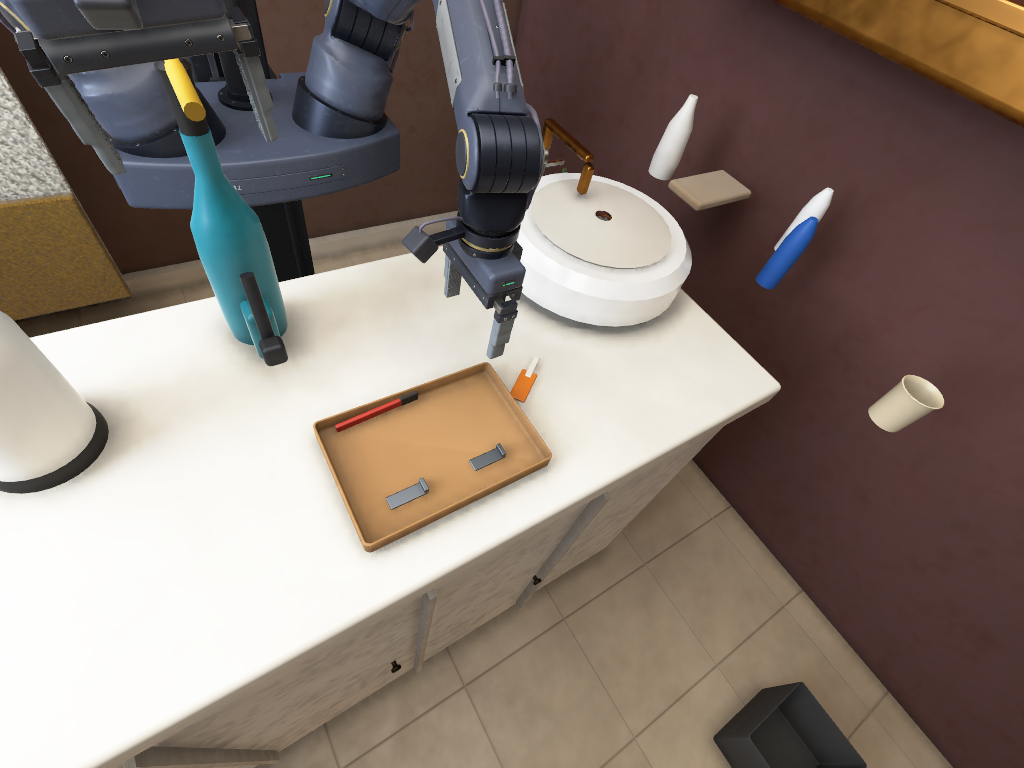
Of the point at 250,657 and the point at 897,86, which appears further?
the point at 897,86

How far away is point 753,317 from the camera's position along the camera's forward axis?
1.389 m

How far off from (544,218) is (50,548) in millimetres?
777

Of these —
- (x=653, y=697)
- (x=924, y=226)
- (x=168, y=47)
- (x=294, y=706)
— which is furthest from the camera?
(x=653, y=697)

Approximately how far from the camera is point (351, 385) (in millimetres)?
688

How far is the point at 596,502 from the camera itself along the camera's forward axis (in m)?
0.782

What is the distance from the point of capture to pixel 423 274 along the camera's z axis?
0.853 meters

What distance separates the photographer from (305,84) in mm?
854

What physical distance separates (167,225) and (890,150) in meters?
2.102

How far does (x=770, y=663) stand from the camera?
1404mm

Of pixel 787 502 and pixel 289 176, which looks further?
pixel 787 502

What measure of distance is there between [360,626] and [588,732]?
992 mm

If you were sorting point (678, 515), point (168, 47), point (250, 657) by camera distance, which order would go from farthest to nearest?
point (678, 515) > point (250, 657) > point (168, 47)

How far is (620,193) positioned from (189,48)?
2.448 ft

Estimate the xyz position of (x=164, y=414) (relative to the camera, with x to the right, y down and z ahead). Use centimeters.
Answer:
(-43.9, 3.9, 61.3)

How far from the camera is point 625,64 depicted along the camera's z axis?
4.837 ft

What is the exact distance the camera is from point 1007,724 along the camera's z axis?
46.13 inches

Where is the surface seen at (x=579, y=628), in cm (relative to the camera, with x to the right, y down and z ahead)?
(19.1, 69.0, 136.9)

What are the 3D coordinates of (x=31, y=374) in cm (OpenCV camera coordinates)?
(-46.1, -0.9, 46.6)

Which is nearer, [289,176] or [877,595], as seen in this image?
[289,176]

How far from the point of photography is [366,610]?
52.1 cm

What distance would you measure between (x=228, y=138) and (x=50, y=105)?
39.10 inches

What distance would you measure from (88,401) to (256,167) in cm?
42.8
